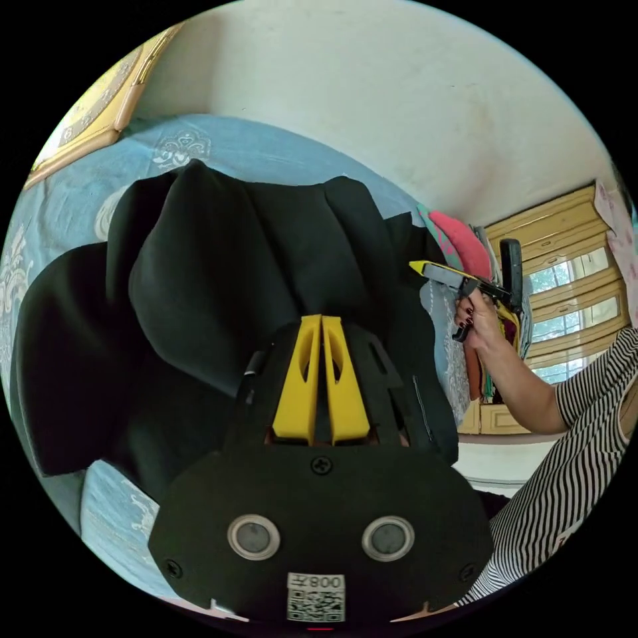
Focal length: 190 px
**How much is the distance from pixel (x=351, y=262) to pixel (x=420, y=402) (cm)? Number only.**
35.0

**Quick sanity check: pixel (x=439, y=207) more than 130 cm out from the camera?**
Nope

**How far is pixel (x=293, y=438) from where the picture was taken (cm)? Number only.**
6.1

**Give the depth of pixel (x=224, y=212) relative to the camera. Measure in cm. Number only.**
14.5

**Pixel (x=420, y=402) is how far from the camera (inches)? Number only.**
14.4

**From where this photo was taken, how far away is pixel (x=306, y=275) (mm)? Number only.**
203

